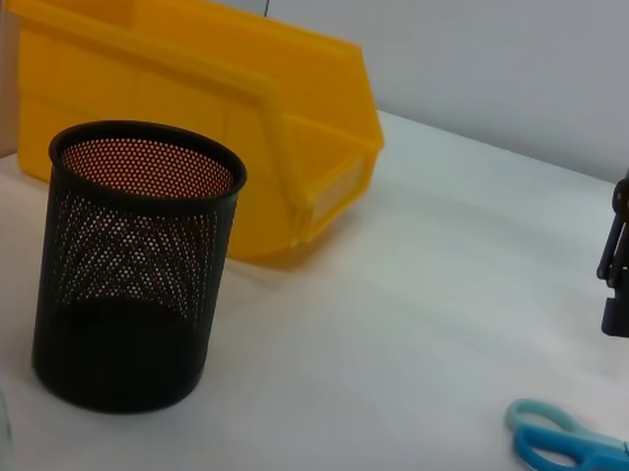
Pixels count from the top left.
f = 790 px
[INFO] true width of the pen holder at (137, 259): 7.4 cm.
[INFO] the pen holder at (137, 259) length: 12.9 cm.
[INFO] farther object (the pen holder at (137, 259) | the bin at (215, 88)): The bin.
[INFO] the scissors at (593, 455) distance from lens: 36.4 cm.
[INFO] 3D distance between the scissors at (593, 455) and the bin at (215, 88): 25.8 cm.
